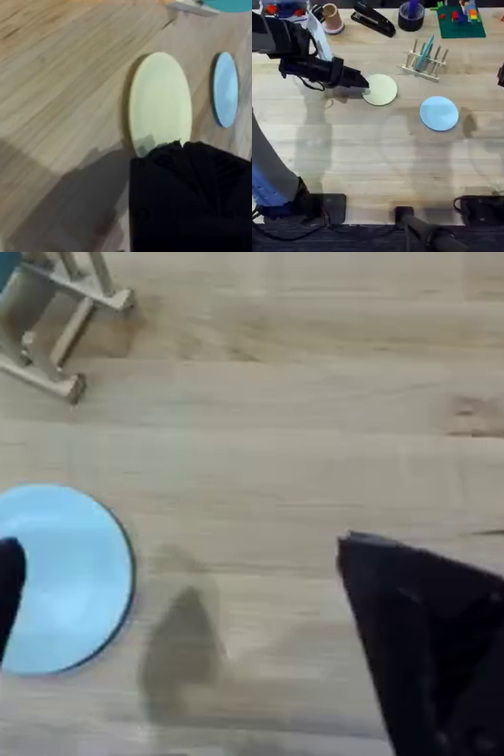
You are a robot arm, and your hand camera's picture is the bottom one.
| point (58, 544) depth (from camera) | 413 mm. |
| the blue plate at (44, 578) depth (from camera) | 408 mm. |
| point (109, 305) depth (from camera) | 439 mm. |
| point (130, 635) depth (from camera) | 407 mm. |
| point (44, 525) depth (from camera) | 415 mm. |
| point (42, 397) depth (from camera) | 439 mm. |
